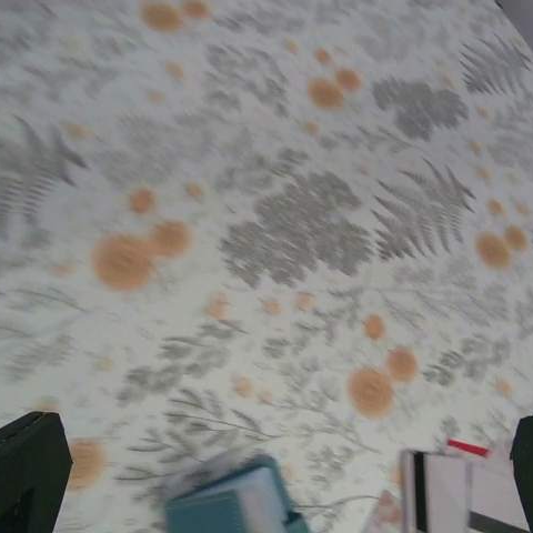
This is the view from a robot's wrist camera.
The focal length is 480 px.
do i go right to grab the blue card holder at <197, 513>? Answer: no
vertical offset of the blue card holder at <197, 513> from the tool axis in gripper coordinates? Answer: down by 0.198 metres
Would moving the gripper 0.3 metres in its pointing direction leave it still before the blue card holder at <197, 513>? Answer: no
